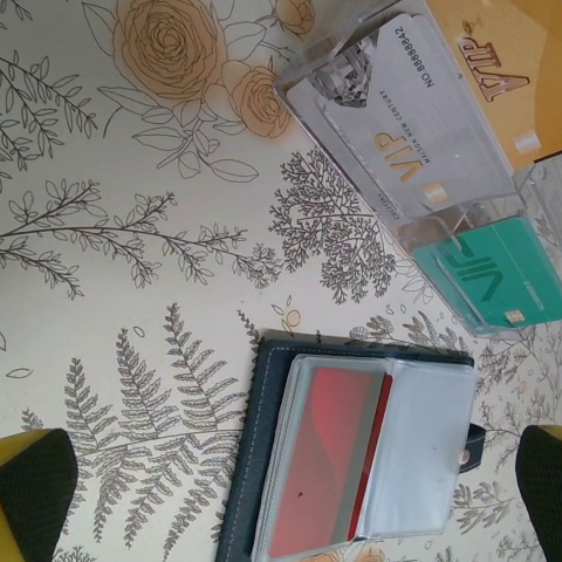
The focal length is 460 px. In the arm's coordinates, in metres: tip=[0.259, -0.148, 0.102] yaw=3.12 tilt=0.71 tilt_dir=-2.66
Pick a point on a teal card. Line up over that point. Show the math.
Teal card: at (497, 278)
Going straight down, the gripper lands at: (146, 353)
Offset right in the picture: about 0.175 m
Offset up in the picture: about 0.016 m
Picture right, in the arm's axes = (cos(yaw), sin(yaw)) = (cos(3.12), sin(3.12)) = (-1.000, 0.022)
Picture up, in the arm's axes = (-sin(yaw), cos(yaw)) = (-0.022, -1.000)
Move = offset right * picture right + offset up * picture up = 0.175 * (-1.000, 0.022) + 0.016 * (-0.022, -1.000) = (-0.175, -0.012) m
Goal = tip + move = (0.259, -0.148) + (-0.175, -0.012) = (0.084, -0.160) m
Length of the move = sqrt((-0.175)^2 + (-0.012)^2) = 0.175 m
Lined up already (within 0.02 m)? 0.175 >= 0.02, so no
